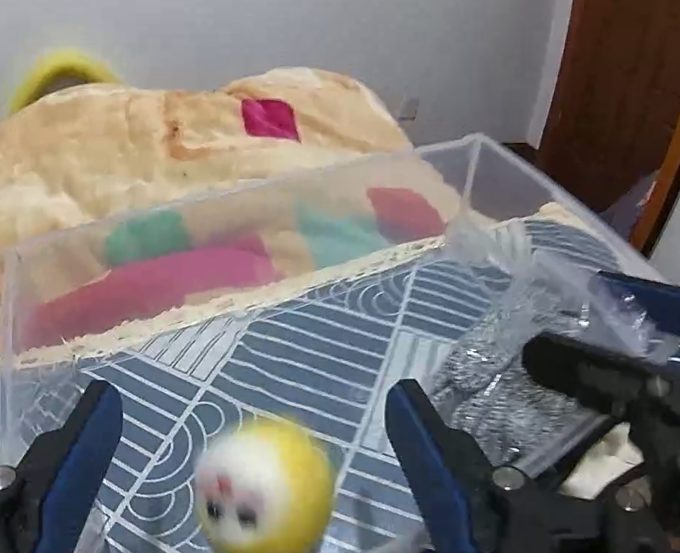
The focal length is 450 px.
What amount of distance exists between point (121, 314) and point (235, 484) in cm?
11.9

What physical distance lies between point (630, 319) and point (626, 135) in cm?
205.8

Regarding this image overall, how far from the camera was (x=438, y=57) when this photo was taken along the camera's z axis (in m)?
1.68

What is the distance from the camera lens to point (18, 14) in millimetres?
881

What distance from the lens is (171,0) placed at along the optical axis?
1.10 metres

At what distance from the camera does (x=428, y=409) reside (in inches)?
4.05

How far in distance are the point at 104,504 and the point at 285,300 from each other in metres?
0.14

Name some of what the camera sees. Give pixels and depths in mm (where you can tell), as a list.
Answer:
- clear bin (226,267)
- yellow plush ball (264,499): 123 mm

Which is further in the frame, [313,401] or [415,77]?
[415,77]

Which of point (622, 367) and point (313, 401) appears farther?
point (313, 401)

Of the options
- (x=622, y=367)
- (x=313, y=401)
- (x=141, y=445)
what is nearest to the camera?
(x=622, y=367)

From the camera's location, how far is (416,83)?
1717mm

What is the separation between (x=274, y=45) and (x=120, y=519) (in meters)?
1.49

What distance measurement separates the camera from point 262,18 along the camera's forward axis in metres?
1.27

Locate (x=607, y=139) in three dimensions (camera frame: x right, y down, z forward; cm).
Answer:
(129.0, -61.9, 179.3)

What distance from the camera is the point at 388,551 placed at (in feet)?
0.30

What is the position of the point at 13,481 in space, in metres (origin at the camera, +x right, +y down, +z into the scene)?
(-0.059, 0.040, 0.062)

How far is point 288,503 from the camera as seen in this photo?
0.12 metres
